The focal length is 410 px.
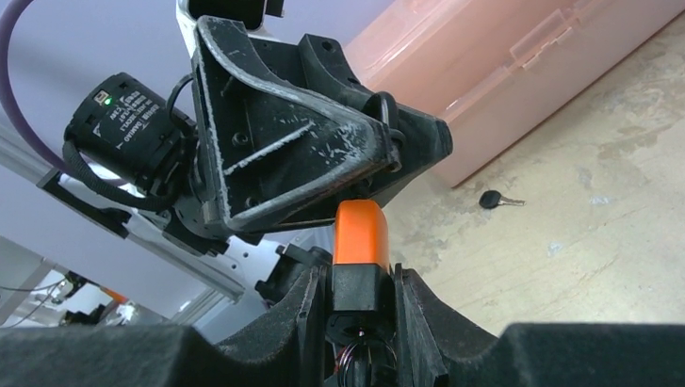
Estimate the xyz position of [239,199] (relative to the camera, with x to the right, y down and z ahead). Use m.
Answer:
(-0.042, 0.002, 0.172)

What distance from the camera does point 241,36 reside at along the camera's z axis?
0.192 metres

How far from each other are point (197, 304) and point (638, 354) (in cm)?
104.5

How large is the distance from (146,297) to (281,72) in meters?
0.896

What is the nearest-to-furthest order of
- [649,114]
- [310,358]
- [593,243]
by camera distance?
[310,358]
[593,243]
[649,114]

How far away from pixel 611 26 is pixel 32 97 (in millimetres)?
807

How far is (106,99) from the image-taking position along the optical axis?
0.241m

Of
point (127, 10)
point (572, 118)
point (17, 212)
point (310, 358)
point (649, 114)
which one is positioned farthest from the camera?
point (17, 212)

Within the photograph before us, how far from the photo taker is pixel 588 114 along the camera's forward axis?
489 mm

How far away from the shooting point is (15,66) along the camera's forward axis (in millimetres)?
611

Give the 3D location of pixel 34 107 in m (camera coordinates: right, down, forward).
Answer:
(-0.468, -0.131, 0.644)

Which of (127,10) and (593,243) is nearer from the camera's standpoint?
(593,243)

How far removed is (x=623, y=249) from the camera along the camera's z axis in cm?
36.5

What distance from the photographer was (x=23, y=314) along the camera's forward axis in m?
1.051

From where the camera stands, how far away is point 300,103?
153 mm

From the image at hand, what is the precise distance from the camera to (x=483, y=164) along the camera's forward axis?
0.560 meters

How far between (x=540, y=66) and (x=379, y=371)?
45.7 centimetres

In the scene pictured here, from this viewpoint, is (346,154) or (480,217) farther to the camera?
(480,217)

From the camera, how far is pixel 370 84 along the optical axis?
483 mm

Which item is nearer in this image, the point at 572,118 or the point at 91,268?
the point at 572,118

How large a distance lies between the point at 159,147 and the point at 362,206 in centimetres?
16.3

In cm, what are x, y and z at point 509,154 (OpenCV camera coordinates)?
(22.9, -5.3, 54.6)

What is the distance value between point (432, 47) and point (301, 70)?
0.294 metres
